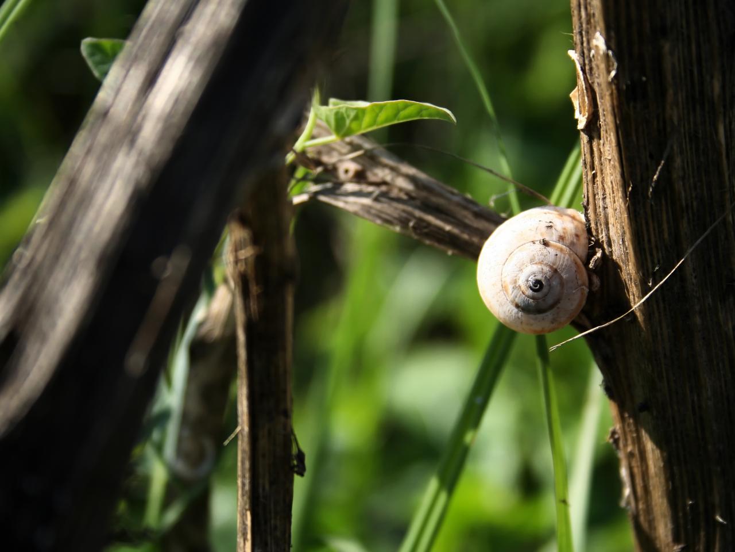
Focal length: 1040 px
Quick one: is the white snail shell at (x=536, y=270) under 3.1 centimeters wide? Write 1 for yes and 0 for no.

1

